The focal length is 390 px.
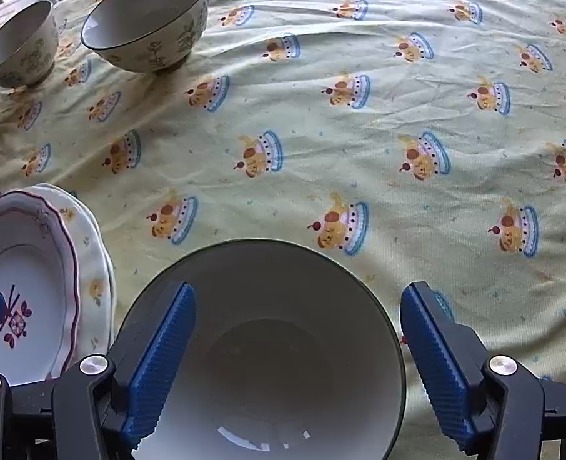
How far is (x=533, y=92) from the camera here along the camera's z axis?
25.0 cm

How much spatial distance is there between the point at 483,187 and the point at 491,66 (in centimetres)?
12.2

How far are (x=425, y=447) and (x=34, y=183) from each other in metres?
0.37

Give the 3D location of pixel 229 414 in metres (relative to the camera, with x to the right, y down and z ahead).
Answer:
(-0.025, 0.085, 0.163)

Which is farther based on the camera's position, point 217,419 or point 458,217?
point 458,217

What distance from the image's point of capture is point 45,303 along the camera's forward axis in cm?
22.4

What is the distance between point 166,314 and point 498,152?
239 mm

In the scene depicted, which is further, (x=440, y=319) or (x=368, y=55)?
(x=368, y=55)

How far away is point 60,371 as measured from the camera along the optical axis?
0.18 metres

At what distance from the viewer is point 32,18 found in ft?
1.16

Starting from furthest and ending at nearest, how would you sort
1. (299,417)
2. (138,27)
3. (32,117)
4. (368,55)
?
1. (32,117)
2. (138,27)
3. (368,55)
4. (299,417)

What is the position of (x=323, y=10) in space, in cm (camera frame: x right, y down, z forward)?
(3.8, -20.8, 32.4)

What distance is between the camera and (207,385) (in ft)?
0.55

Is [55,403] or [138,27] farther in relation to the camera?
[138,27]

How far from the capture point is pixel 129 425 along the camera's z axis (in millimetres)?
71

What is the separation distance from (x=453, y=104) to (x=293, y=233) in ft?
0.51

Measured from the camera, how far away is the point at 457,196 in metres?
0.23

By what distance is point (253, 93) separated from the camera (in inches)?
11.61

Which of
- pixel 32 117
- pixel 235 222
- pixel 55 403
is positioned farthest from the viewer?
pixel 32 117

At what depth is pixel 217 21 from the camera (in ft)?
1.14

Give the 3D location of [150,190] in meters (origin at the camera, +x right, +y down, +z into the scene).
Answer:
(-0.098, -0.028, 0.273)

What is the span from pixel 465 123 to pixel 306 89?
12.6 cm

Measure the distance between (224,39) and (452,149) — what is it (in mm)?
232
